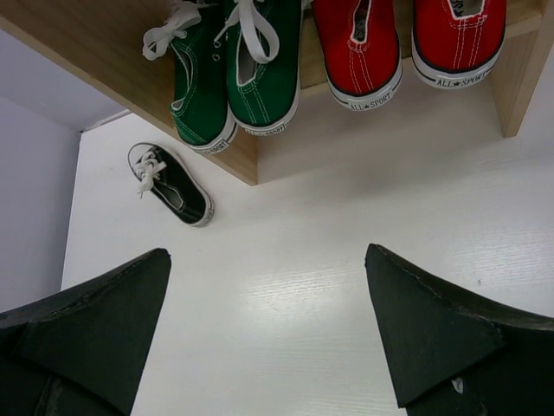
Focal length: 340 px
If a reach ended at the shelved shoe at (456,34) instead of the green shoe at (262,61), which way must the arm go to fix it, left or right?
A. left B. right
A

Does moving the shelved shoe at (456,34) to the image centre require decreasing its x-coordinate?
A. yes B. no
A

